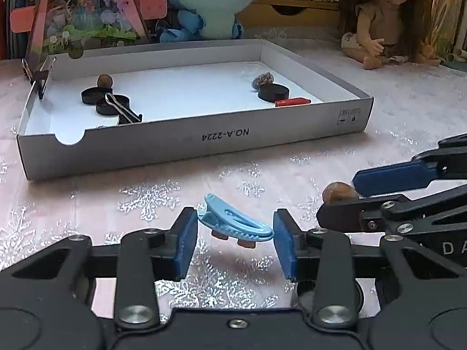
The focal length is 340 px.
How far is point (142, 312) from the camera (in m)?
0.06
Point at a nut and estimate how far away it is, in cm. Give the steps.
Position in the image: (337, 190)
Endpoints: (322, 195), (354, 188)
Size in pixels = √((354 - 322)² + (195 - 188)²) = 33 px
True size ≈ 2.1 cm
Depth = focal length · true size / size in pixels = 340 · 2.1 / 33 = 21.6 cm
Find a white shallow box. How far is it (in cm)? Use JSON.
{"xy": [195, 138], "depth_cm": 24.2}
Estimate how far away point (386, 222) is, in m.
0.15
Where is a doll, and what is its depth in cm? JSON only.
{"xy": [385, 7], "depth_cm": 55.8}
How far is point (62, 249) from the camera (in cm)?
8.4
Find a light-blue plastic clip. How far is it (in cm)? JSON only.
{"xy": [235, 227], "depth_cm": 15.5}
